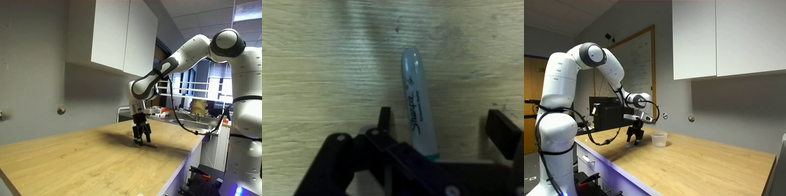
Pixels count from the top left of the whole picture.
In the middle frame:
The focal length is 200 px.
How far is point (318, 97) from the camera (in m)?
0.174
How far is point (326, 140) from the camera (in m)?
0.107
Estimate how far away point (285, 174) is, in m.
0.171
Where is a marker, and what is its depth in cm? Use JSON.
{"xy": [416, 101], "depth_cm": 15.8}
